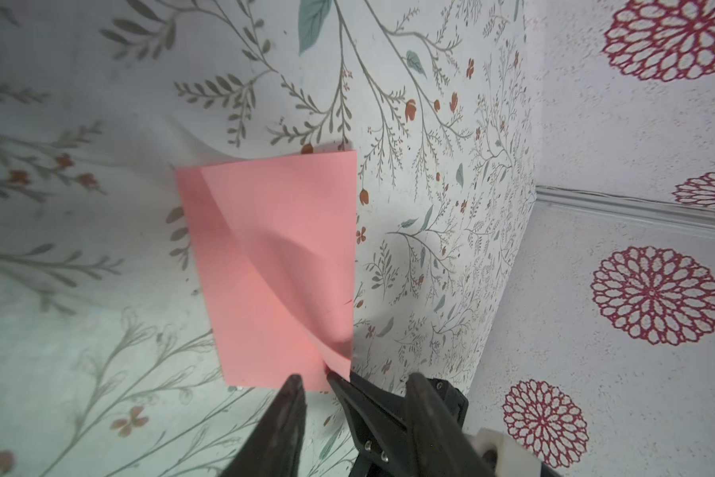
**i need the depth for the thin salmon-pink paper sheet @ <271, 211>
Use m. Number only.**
0.135

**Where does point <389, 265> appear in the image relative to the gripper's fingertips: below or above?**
above

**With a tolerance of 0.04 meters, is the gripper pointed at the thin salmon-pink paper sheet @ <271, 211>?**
no

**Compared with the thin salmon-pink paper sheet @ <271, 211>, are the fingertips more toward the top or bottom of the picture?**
bottom

